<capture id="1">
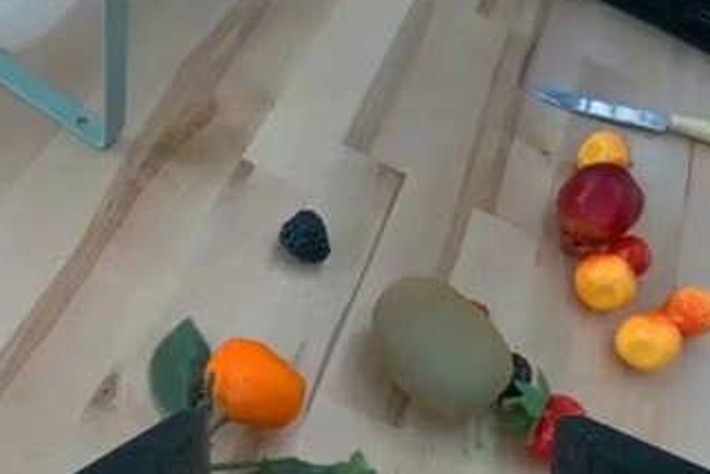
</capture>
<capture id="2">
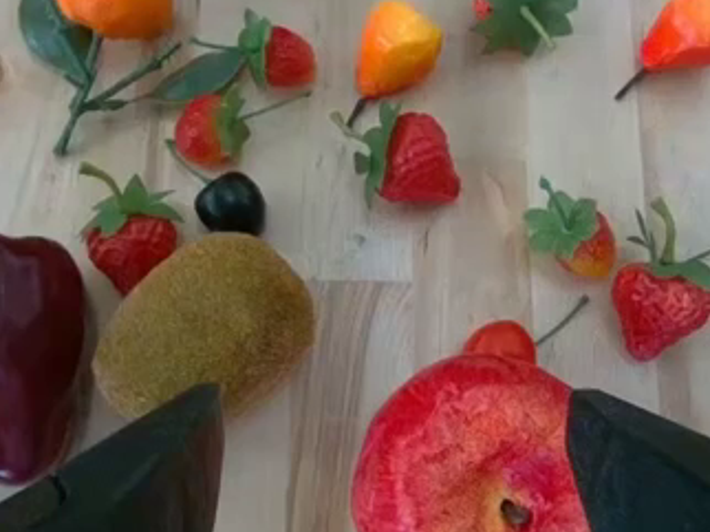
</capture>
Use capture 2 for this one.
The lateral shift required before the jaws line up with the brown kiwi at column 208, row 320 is 1.9 inches left.
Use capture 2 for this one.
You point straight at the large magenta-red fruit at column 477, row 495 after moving 1.1 inches right and 2.2 inches down.
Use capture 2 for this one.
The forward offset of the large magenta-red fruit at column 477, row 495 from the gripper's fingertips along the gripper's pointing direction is 2.3 inches.
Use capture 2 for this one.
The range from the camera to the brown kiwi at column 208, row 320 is 8.4 inches.
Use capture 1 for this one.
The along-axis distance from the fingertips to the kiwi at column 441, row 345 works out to 7.8 inches.
